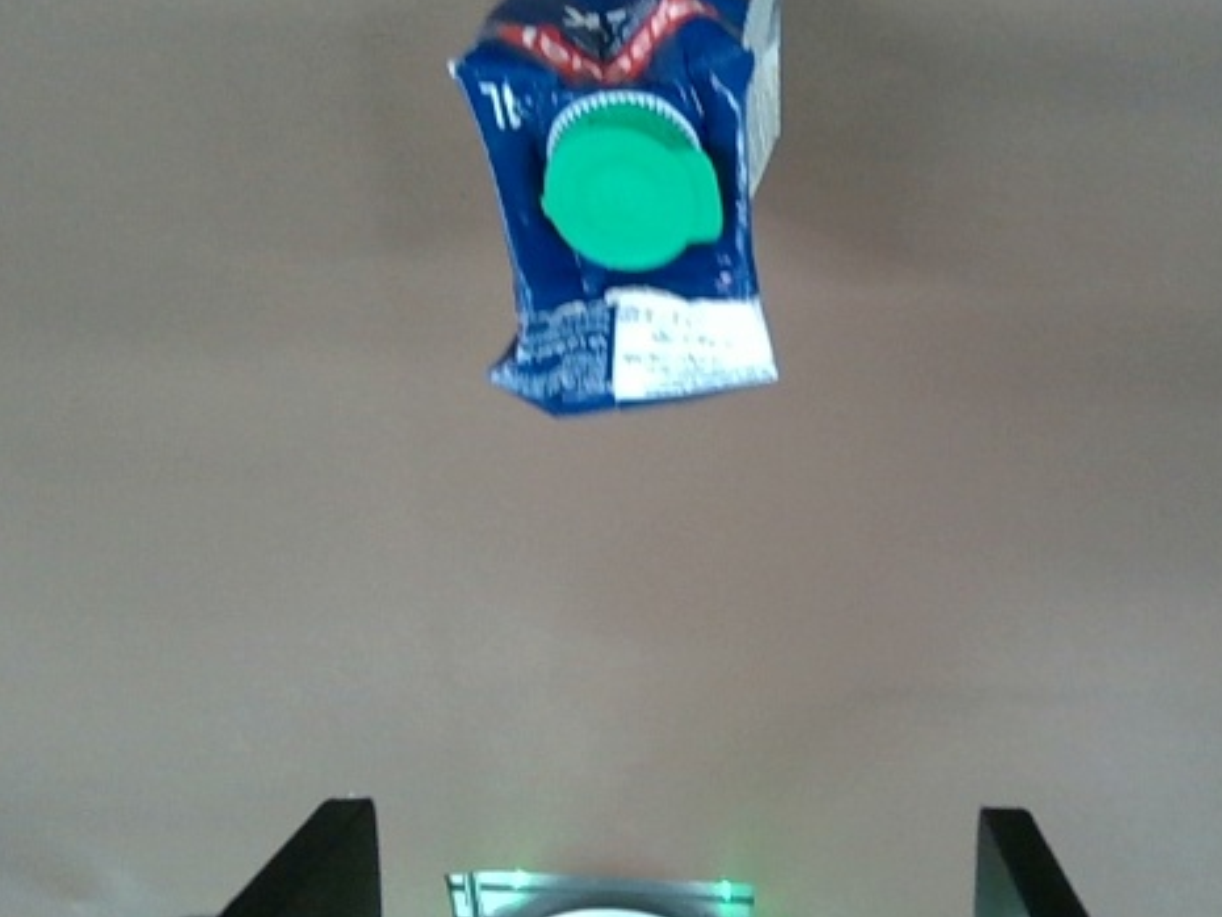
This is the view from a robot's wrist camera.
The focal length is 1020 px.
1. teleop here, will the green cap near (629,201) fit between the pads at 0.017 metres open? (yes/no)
No.
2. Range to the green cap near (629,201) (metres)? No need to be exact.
0.20
